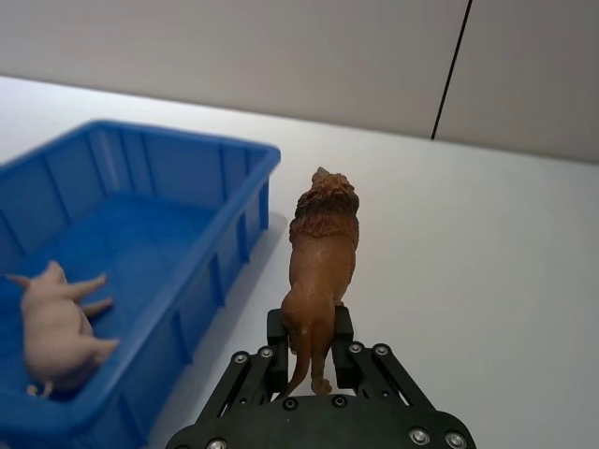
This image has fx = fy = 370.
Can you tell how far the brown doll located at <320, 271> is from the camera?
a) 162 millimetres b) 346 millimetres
a
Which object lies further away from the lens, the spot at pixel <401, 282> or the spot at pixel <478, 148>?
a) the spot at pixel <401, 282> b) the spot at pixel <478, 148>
b
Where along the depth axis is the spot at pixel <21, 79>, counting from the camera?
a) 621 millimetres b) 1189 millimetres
a
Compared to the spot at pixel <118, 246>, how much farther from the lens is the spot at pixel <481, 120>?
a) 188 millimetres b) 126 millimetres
a
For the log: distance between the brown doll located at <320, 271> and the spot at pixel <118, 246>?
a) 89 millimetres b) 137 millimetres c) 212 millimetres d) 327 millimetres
c
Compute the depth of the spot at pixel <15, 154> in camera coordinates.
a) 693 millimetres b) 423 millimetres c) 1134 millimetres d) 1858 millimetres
b
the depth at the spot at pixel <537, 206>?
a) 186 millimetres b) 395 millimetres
b
